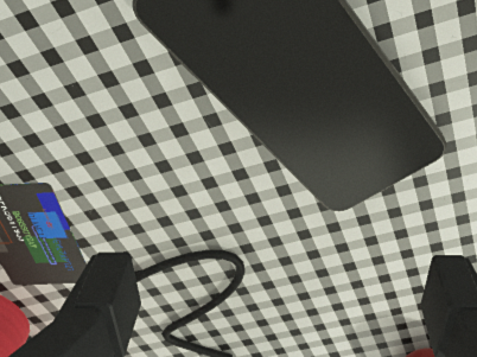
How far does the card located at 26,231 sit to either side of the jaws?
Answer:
Roughly 15.9 cm to the left for the card located at 26,231.
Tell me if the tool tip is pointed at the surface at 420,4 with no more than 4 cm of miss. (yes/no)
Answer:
no
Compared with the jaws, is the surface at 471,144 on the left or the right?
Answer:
Hmm, right.
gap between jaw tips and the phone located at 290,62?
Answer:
Close to 11.6 cm.
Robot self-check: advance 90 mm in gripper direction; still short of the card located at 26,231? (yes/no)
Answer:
yes
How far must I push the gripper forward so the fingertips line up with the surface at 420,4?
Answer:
12.1 cm from the fingertips.
